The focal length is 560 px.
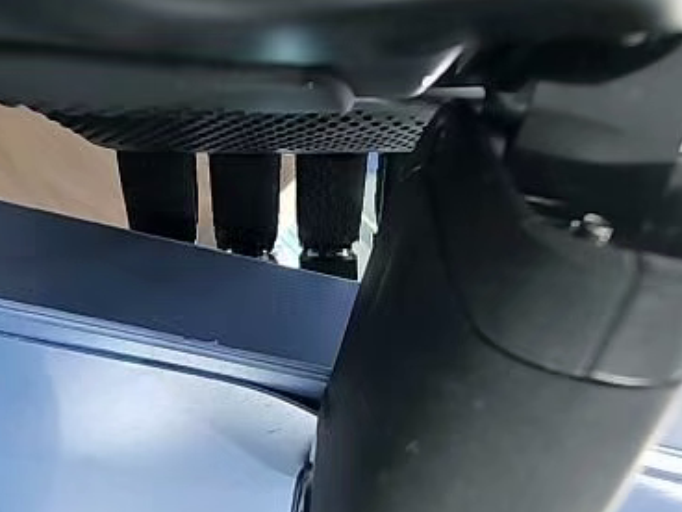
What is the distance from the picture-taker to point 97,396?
0.097 metres

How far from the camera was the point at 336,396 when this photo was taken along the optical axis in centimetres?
7.9

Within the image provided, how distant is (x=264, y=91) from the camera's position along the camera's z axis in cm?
6.0

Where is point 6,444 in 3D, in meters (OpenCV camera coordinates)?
(-0.065, 0.037, 0.106)

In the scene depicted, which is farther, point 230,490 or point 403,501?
point 230,490

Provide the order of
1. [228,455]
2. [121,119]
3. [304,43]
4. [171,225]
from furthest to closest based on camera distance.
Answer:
[171,225], [228,455], [121,119], [304,43]

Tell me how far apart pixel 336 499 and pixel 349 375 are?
19 mm

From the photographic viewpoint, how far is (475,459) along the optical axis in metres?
0.064

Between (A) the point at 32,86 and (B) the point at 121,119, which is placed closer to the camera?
(A) the point at 32,86

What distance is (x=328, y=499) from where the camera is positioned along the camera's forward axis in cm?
8.2

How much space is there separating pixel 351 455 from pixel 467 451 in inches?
0.70

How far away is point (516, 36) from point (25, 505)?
0.431ft

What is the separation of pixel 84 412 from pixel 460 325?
0.247 feet

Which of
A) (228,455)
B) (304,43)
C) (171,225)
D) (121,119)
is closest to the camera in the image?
(304,43)

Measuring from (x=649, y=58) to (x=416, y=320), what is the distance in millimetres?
33

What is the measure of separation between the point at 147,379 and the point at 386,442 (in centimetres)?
4.6

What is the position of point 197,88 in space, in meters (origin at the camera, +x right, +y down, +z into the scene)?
(-0.015, -0.018, 0.059)

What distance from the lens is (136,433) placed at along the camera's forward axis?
10.3cm

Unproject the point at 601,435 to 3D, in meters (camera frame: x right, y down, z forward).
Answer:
(0.026, 0.018, 0.060)

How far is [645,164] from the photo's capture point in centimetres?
5.7

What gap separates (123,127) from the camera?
0.280 feet

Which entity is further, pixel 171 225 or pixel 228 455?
pixel 171 225

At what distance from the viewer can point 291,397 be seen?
0.318 ft
